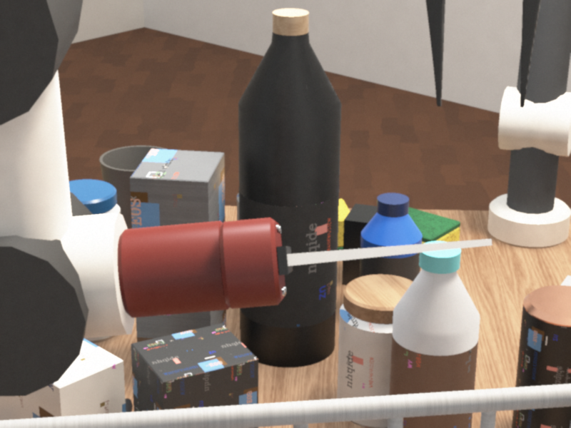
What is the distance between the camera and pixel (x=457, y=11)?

about 4.01 m

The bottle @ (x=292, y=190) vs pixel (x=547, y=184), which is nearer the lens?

the bottle @ (x=292, y=190)

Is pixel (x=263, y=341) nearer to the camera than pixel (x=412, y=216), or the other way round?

pixel (x=263, y=341)

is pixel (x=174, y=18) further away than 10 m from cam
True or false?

false

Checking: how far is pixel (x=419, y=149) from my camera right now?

about 3.66 m

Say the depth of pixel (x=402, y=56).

about 4.22 m

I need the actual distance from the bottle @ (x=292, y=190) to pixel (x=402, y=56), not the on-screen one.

about 3.28 m

